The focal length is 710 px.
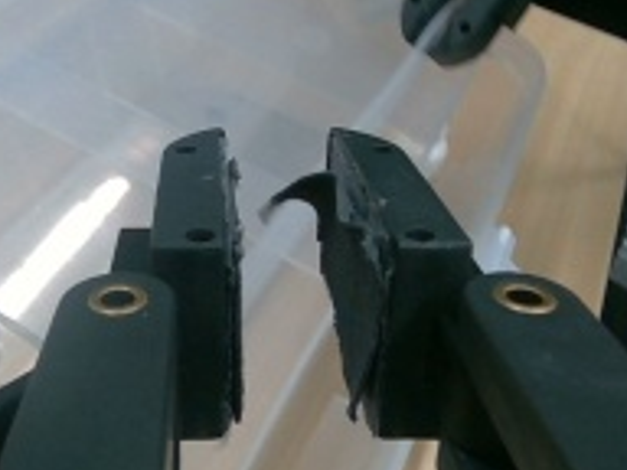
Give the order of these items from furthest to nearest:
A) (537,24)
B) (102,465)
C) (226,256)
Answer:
(537,24) → (226,256) → (102,465)

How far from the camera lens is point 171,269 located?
82mm

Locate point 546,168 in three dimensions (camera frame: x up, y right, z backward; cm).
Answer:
(4.2, 14.2, -45.7)

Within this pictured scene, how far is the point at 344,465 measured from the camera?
0.984 feet

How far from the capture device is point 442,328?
84mm

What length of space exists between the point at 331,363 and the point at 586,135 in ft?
0.863

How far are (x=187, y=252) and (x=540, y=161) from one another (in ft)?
1.349

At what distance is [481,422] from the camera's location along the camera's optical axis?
7.8cm

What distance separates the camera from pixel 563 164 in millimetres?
462

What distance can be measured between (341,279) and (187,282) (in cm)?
2.8

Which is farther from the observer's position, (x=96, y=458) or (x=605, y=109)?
(x=605, y=109)

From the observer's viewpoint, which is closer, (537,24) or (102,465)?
(102,465)

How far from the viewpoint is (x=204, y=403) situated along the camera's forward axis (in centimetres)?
8.6

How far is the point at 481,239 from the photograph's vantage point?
264 mm

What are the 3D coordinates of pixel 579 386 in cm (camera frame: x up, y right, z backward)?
(-1.3, 2.3, -6.6)

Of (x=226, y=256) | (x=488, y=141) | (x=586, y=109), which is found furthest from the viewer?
(x=586, y=109)

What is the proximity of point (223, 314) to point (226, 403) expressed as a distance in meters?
0.012

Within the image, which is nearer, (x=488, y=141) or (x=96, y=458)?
(x=96, y=458)

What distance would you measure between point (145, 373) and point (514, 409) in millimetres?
33

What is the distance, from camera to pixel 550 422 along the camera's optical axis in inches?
2.41

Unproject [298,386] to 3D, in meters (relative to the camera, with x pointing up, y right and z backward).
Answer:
(-0.067, -0.007, -0.318)

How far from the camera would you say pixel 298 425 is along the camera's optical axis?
306 mm

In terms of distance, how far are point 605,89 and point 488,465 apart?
1.654 feet
